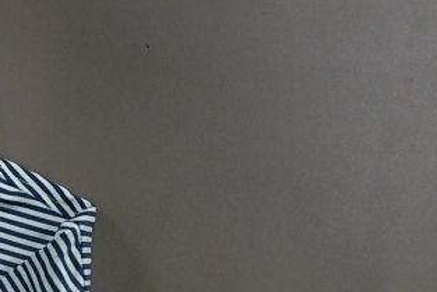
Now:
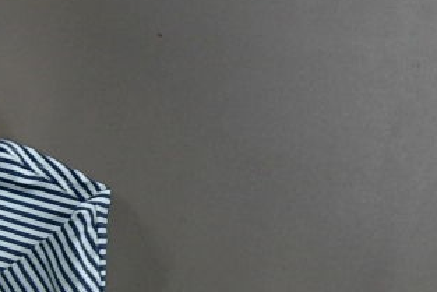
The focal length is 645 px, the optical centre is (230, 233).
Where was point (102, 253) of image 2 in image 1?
[86, 273]
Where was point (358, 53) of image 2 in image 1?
[349, 67]
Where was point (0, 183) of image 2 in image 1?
out of view
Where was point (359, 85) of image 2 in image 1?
[350, 100]
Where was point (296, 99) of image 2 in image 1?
[286, 114]
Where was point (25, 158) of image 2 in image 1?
[9, 174]
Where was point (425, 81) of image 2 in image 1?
[417, 96]
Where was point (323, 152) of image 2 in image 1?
[313, 169]
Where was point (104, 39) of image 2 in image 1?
[89, 50]
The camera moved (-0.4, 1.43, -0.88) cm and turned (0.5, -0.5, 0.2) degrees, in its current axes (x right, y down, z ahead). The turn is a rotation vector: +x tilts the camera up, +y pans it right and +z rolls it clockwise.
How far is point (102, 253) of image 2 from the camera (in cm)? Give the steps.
Same point in image 1: (86, 273)
Lens distortion: small
Without the rotation = (86, 273) rotated by (-0.5, 0.5, -0.2) degrees = (92, 279)
Parallax in y = 279 − 253 = 26 px
Pixels from centre = 279 − 233 = 46 px
Depth = (focal length × move down − pixels from centre × move ahead) / parallax = (645 × 1.43 − 46 × (-0.88)) / 26 = (922.35 − (-40.48)) / 26 = 962.83 / 26 = 37.0 cm
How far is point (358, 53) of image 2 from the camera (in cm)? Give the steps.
Same point in image 1: (349, 67)
Lens distortion: small
Without the rotation = (349, 67) rotated by (-0.5, 0.5, -0.2) degrees = (354, 72)
Parallax in y = 72 − 53 = 19 px
Pixels from centre = 72 − 233 = -161 px
Depth = (focal length × move down − pixels from centre × move ahead) / parallax = (645 × 1.43 − (-161) × (-0.88)) / 19 = (922.35 − 141.68) / 19 = 780.67 / 19 = 41.1 cm
